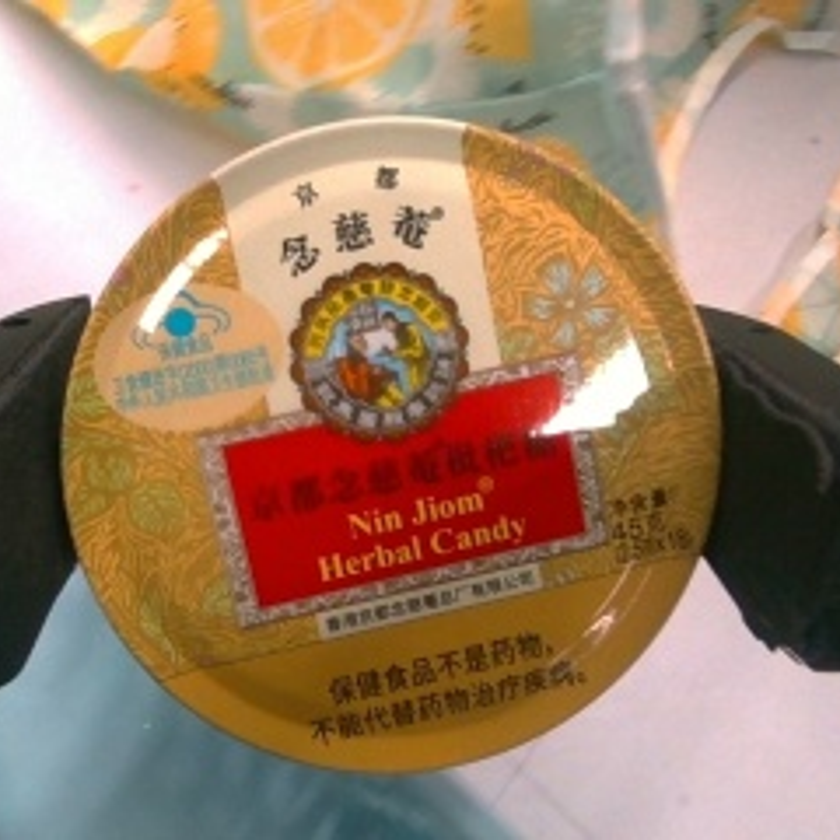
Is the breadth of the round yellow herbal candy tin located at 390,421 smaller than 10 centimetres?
Yes.
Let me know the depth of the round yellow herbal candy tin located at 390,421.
3.2 inches.
